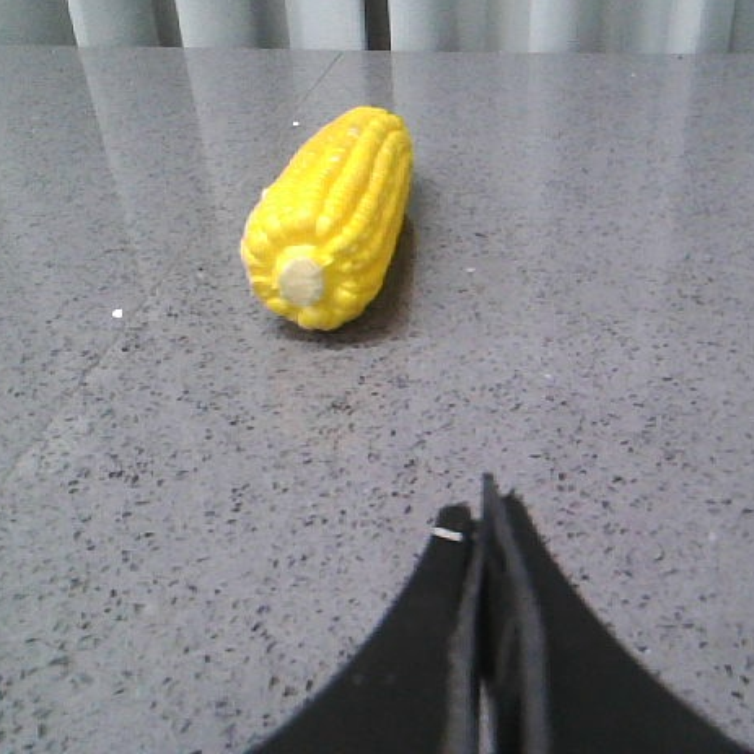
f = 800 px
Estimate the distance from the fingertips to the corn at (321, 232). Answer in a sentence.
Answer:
The separation between the fingertips and the corn at (321, 232) measures 0.160 metres.
